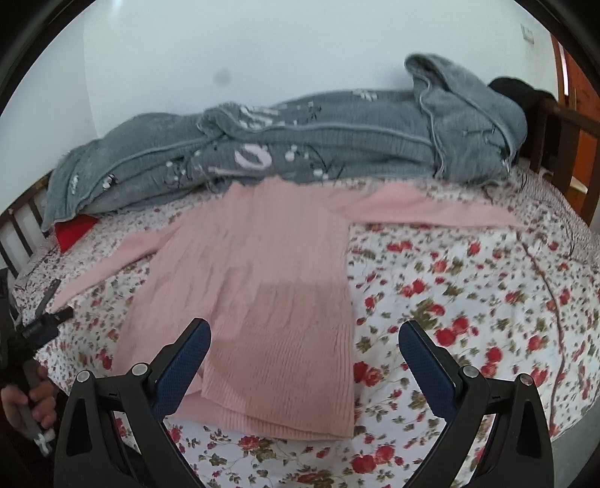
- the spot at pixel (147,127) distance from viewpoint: 54 cm
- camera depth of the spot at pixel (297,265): 31 cm
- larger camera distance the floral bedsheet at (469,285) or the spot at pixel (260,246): the spot at pixel (260,246)
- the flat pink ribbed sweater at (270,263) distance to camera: 32 cm
